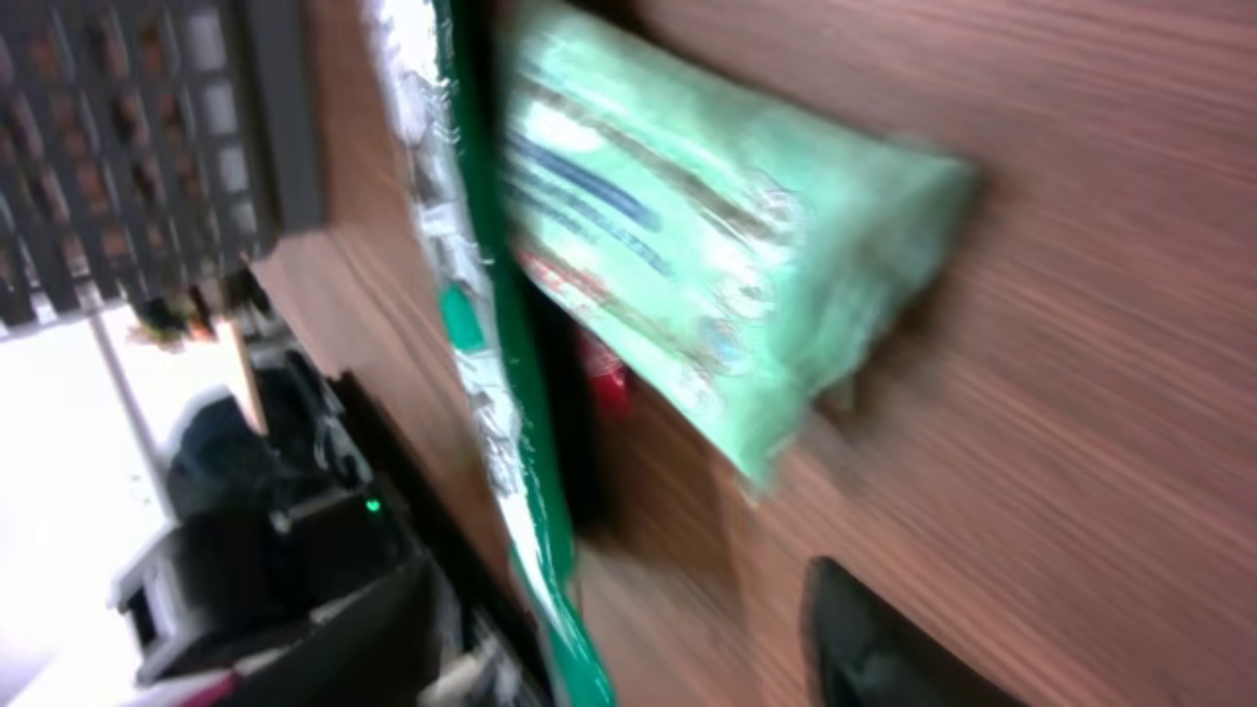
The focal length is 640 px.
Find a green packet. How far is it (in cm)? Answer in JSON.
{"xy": [735, 228], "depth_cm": 12.7}
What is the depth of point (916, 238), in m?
0.122
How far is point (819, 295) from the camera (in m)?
0.124
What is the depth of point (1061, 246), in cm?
10.8
